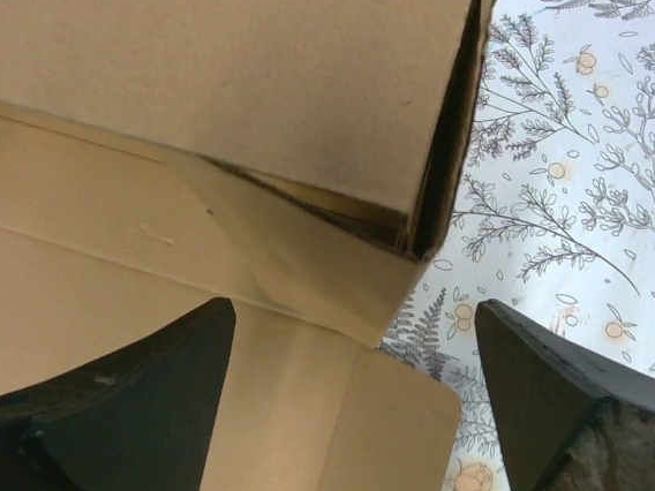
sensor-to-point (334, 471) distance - 25 cm
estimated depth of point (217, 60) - 8 cm
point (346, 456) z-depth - 25 cm
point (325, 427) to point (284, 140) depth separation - 17 cm
